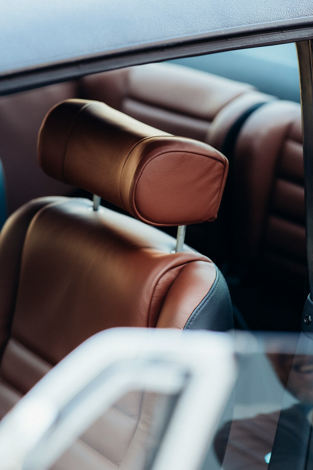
depth order pixel (4, 73) vs the headrest cushion - farther - the headrest cushion
depth order pixel (104, 169) vs pixel (12, 76) - farther - pixel (104, 169)
depth reading for pixel (23, 29) - 0.74 m
3D dist pixel (23, 29) to the headrest cushion near (132, 163) - 0.28 m
